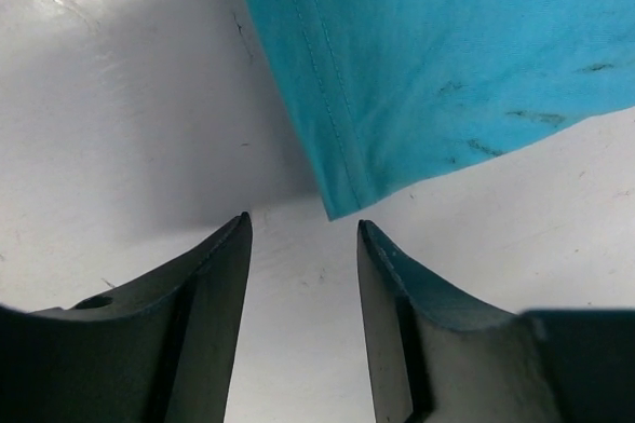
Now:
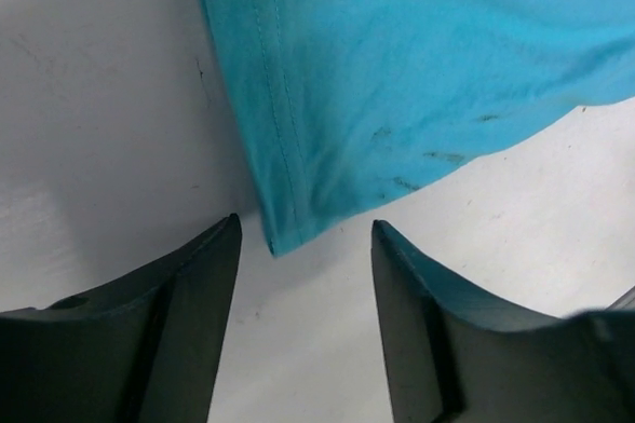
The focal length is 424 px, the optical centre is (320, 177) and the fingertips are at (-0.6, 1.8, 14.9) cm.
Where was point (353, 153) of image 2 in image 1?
[414, 111]
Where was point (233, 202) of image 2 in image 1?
[286, 160]
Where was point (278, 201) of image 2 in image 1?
[327, 162]
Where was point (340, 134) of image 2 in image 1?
[397, 89]
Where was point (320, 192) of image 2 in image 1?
[376, 154]
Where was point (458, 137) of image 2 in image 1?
[555, 92]
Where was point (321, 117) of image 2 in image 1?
[371, 69]
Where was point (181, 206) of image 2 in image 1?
[234, 164]
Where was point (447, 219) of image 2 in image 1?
[550, 193]
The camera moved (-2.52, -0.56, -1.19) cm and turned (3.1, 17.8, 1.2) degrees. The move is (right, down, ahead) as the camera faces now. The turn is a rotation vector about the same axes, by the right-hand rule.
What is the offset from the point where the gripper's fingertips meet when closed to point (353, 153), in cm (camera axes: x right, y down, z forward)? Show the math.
Match in image 1: (414, 111)
Lens distortion: small
With the camera's turn undone = (414, 111) rotated by (-3.1, -17.8, -1.2) degrees = (279, 135)
Parallax in x = 279 - 353 = -74 px
Pixels from centre = 279 - 320 = -41 px
Depth = (focal length * move right - pixels from centre * move ahead) / parallax = (424 * (-2.52) - (-41) * (-1.19)) / (-74) = (-1068.48 - 48.79) / (-74) = -1117.27 / (-74) = 15.1 cm
Right of the camera = (x - centre x) * depth / focal length = (353 - 320) * 15.1 / 424 = 1.2 cm
Down from the camera = (y - centre y) * depth / focal length = (153 - 177) * 15.1 / 424 = -0.9 cm
From the fingertips = (right, down, depth) - fingertips = (1.2, -0.9, 15.1) - (-0.6, 1.8, 14.9) = (1.8, -2.7, 0.2) cm
Between the fingers? no
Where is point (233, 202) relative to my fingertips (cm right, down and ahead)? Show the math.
Match in image 1: (286, 160)
Lens distortion: small
With the camera's turn undone = (286, 160) rotated by (-3.1, -17.8, -1.2) degrees = (145, 185)
Parallax in x = 145 - 233 = -88 px
Pixels from centre = 145 - 320 = -175 px
Depth = (focal length * move right - pixels from centre * move ahead) / parallax = (424 * (-2.52) - (-175) * (-1.19)) / (-88) = (-1068.48 - 208.25) / (-88) = -1276.73 / (-88) = 14.5 cm
Right of the camera = (x - centre x) * depth / focal length = (233 - 320) * 14.5 / 424 = -3.0 cm
Down from the camera = (y - centre y) * depth / focal length = (202 - 177) * 14.5 / 424 = 0.9 cm
From the fingertips = (right, down, depth) - fingertips = (-3.0, 0.9, 14.5) - (-0.6, 1.8, 14.9) = (-2.4, -0.9, -0.4) cm
Between the fingers? maybe
